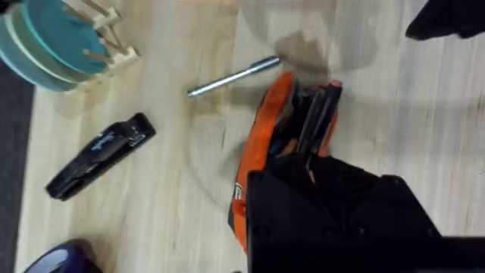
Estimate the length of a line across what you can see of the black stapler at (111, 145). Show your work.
Physical size: about 17.6 cm
Opposite edges: (48, 193), (147, 119)
Size in pixels = sqrt((147 - 48)^2 + (193 - 119)^2) = 124 px
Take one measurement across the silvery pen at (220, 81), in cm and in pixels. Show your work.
Physical size: about 14.2 cm
Opposite edges: (187, 95), (279, 58)
Size in pixels = sqrt((279 - 187)^2 + (95 - 58)^2) = 99 px
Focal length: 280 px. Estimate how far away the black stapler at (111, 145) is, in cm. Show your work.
Depth = focal length * physical size / size in pixels = 280 * 17.6 / 124 = 39.7 cm
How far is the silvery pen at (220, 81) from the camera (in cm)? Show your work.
Depth = focal length * physical size / size in pixels = 280 * 14.2 / 99 = 40.2 cm
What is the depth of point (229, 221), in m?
0.397
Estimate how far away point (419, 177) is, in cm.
37.4
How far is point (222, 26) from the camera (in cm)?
40.5
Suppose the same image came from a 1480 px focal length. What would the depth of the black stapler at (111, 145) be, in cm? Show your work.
Depth = focal length * physical size / size in pixels = 1480 * 17.6 / 124 = 210.1 cm
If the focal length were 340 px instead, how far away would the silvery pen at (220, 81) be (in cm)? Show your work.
Depth = focal length * physical size / size in pixels = 340 * 14.2 / 99 = 48.8 cm
